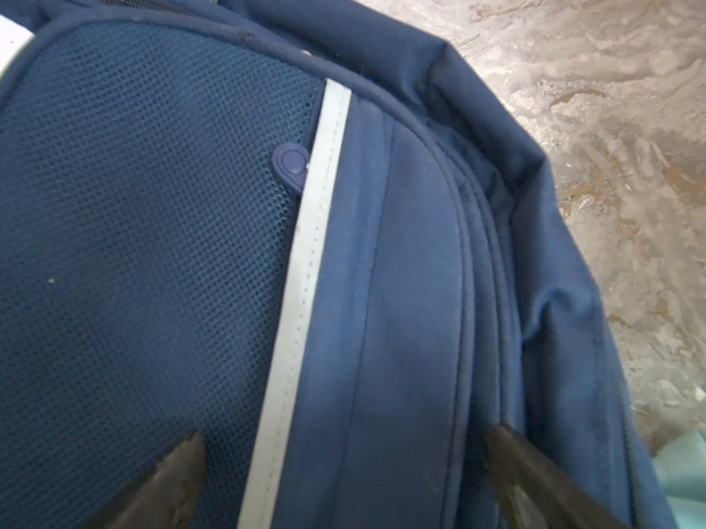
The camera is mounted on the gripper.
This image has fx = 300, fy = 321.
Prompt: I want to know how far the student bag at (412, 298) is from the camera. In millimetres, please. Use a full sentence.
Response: From where the picture was taken, the student bag at (412, 298) is about 104 mm away.

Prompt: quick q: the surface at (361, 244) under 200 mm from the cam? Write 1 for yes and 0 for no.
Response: 1

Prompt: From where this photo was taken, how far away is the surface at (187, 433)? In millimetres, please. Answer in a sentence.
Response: The camera's distance to the surface at (187, 433) comes out to 90 mm.

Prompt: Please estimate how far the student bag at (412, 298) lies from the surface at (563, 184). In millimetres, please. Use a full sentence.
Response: Taking depth into account, the student bag at (412, 298) and the surface at (563, 184) are 144 mm apart.

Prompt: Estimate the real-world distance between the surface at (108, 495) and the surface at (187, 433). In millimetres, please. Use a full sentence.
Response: The segment joining the surface at (108, 495) and the surface at (187, 433) has a length of 24 mm.

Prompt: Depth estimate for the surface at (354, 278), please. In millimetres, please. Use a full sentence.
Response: Along the camera's viewing axis, the surface at (354, 278) is 104 mm out.

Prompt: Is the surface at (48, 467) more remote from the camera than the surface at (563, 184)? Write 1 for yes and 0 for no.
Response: 0

